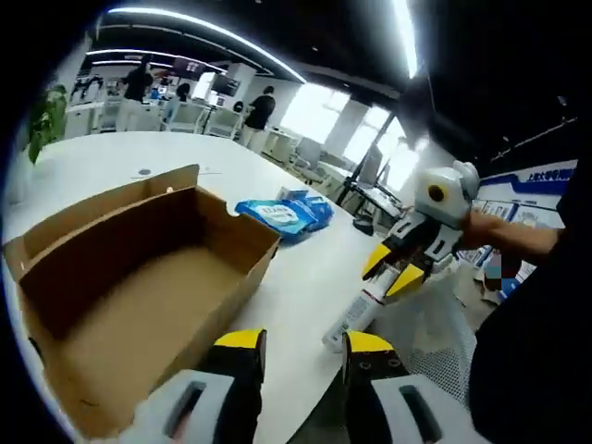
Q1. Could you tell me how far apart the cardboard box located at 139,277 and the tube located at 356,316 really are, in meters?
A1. About 0.271 meters

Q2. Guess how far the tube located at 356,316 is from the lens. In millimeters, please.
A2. About 199 millimeters

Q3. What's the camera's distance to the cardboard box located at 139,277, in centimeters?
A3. About 17.7 centimeters

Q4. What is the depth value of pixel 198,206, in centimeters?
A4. About 25.6 centimeters

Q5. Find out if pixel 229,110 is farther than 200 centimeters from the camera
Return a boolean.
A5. True

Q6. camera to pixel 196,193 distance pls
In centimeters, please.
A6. About 24.7 centimeters

